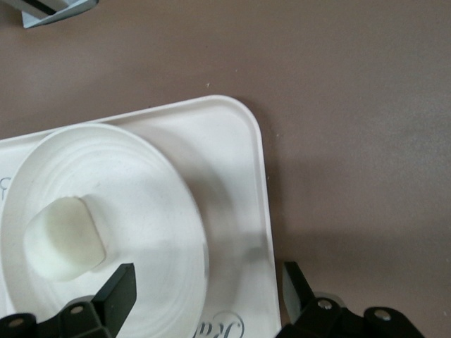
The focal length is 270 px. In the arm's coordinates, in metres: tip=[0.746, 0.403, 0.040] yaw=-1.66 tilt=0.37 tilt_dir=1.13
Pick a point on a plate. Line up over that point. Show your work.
Plate: pixel (139, 202)
Going straight down, the gripper lands at: (228, 253)
Error right in the picture ≈ -0.072 m
Error up in the picture ≈ 0.036 m
Picture right, in the arm's axes = (cos(yaw), sin(yaw)) = (cos(-1.66), sin(-1.66)) = (-0.089, -0.996)
Picture up, in the arm's axes = (-sin(yaw), cos(yaw)) = (0.996, -0.089)
Move = error right × picture right + error up × picture up = -0.072 × (-0.089, -0.996) + 0.036 × (0.996, -0.089) = (0.042, 0.069) m
Target = tip + move = (0.746, 0.403) + (0.042, 0.069) = (0.788, 0.472) m
Distance to move = √(0.042² + 0.069²) = 0.081 m
Already lined up (within 0.02 m)? 0.081 ≥ 0.02, so no
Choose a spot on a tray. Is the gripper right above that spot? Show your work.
Tray: pixel (208, 136)
Going straight down, the gripper lands at: (228, 253)
Error right in the picture ≈ -0.013 m
Error up in the picture ≈ 0.084 m
Picture right, in the arm's axes = (cos(yaw), sin(yaw)) = (cos(-1.66), sin(-1.66)) = (-0.089, -0.996)
Picture up, in the arm's axes = (-sin(yaw), cos(yaw)) = (0.996, -0.089)
Move = error right × picture right + error up × picture up = -0.013 × (-0.089, -0.996) + 0.084 × (0.996, -0.089) = (0.085, 0.005) m
Target = tip + move = (0.746, 0.403) + (0.085, 0.005) = (0.831, 0.408) m
Distance to move = √(0.085² + 0.005²) = 0.085 m
Lined up (within 0.02 m)? 0.085 ≥ 0.02, so no
